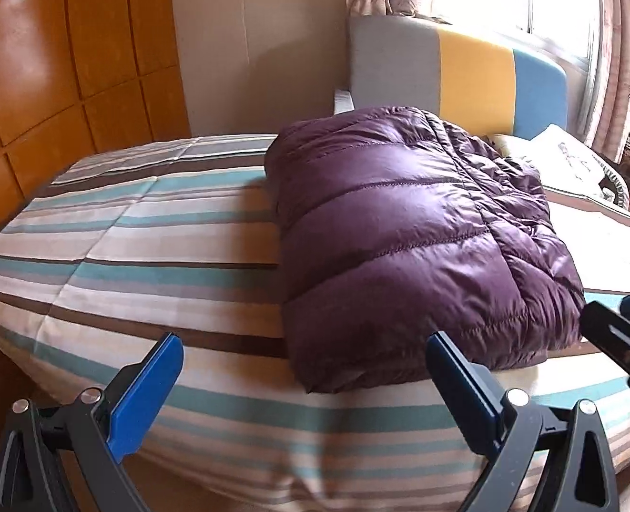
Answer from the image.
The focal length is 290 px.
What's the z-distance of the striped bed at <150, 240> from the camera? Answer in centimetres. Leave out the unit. 30.7
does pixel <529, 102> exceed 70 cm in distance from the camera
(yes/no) yes
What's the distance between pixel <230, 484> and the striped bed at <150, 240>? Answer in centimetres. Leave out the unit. 27.3
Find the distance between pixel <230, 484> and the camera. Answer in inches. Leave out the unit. 5.6
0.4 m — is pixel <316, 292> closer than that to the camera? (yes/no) yes
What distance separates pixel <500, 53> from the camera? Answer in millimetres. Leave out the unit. 826
